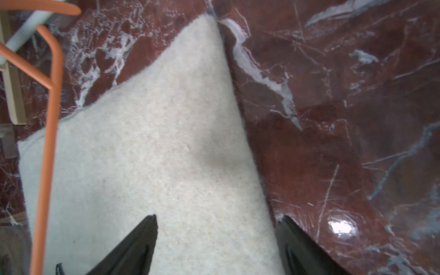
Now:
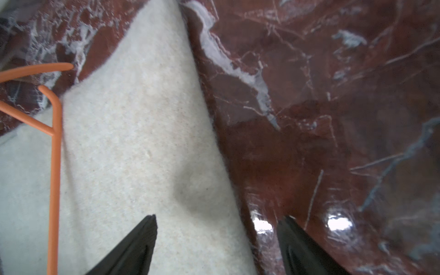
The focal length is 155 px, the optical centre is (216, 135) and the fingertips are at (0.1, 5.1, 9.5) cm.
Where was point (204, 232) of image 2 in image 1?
[236, 214]
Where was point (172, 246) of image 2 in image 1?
[204, 227]
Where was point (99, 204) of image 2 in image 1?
[136, 192]
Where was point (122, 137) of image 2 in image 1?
[163, 133]
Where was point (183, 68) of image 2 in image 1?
[222, 76]
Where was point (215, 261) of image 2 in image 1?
[245, 238]
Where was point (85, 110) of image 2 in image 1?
[127, 109]
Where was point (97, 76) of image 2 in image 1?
[139, 80]
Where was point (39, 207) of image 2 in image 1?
[77, 194]
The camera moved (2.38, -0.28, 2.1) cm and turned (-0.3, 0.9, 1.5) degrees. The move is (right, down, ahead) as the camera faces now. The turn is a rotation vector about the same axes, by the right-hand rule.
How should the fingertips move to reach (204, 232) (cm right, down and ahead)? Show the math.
Match in image 1: (236, 214)
Lens distortion: small
Without the rotation = (236, 214) rotated by (0.3, -0.9, -1.5) degrees = (236, 212)
Disparity in x = 236 − 204 = 32 px
Pixels from centre = 236 − 216 = 20 px
Depth = (focal length × move right − pixels from centre × move ahead) / disparity = (155 × 2.38 − 20 × 2.1) / 32 = (368.9 − 42) / 32 = 326.9 / 32 = 10.2 cm
Right of the camera ≈ -0.8 cm
Down from the camera ≈ 6.0 cm
From the fingertips = (right, down, depth) − fingertips = (-0.8, 6.0, 10.2) − (0.1, 5.1, 9.5) = (-0.9, 0.9, 0.7) cm
Between the fingers? maybe
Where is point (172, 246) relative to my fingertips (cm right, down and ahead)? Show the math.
Match in image 1: (204, 227)
Lens distortion: small
Without the rotation = (204, 227) rotated by (0.3, -0.9, -1.5) degrees = (204, 226)
Disparity in x = 204 − 172 = 32 px
Pixels from centre = 204 − 216 = -12 px
Depth = (focal length × move right − pixels from centre × move ahead) / disparity = (155 × 2.38 − (-12) × 2.1) / 32 = (368.9 − (-25.2)) / 32 = 394.1 / 32 = 12.3 cm
Right of the camera ≈ -3.5 cm
Down from the camera ≈ 8.3 cm
From the fingertips = (right, down, depth) − fingertips = (-3.5, 8.3, 12.3) − (0.1, 5.1, 9.5) = (-3.6, 3.2, 2.8) cm
Between the fingers? no
